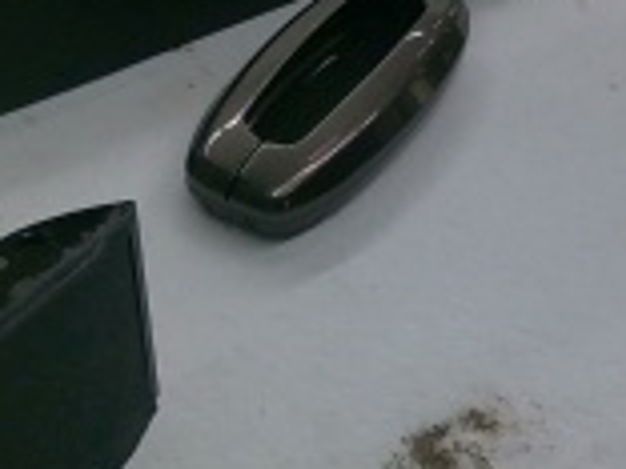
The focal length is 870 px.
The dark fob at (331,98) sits 19.7 cm from the camera.
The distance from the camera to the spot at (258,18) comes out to 23.8 cm.
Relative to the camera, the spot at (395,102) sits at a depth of 19.7 cm.
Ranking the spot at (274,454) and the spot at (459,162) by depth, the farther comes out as the spot at (459,162).
